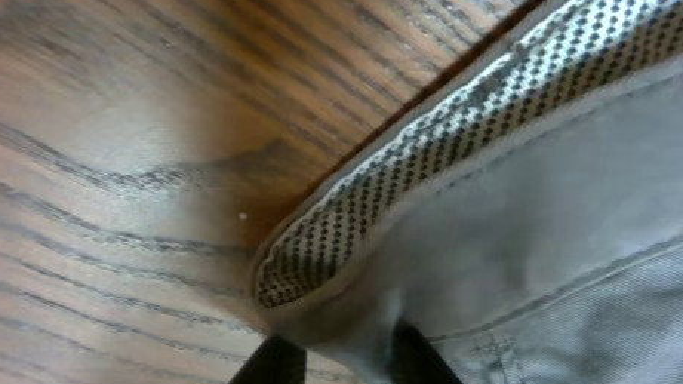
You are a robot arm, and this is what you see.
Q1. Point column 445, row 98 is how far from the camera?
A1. Roughly 7.3 centimeters from the viewpoint.

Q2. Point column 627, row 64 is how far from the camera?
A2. Roughly 7.2 centimeters from the viewpoint.

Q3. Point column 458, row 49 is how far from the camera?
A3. Roughly 7.1 centimeters from the viewpoint.

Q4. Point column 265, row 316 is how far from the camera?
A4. Roughly 9.3 centimeters from the viewpoint.

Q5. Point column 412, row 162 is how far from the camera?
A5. Roughly 7.9 centimeters from the viewpoint.

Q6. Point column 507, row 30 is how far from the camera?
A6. Roughly 6.9 centimeters from the viewpoint.

